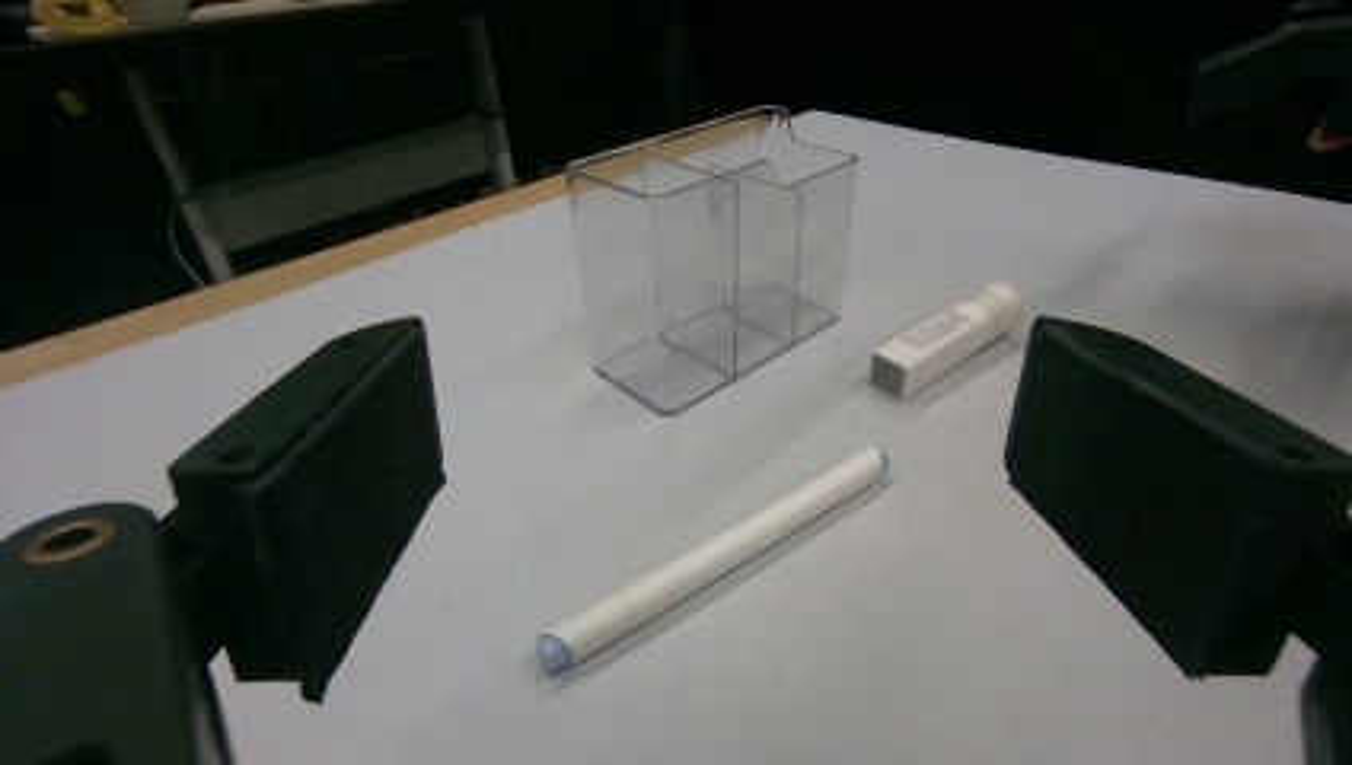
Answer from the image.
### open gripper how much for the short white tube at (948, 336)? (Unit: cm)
About 2.6 cm across.

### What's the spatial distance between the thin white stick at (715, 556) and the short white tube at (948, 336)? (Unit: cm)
It's about 16.1 cm.

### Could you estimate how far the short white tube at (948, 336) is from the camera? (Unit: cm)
Depth: 31.7 cm.

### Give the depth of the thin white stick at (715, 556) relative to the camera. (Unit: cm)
That's 23.2 cm.

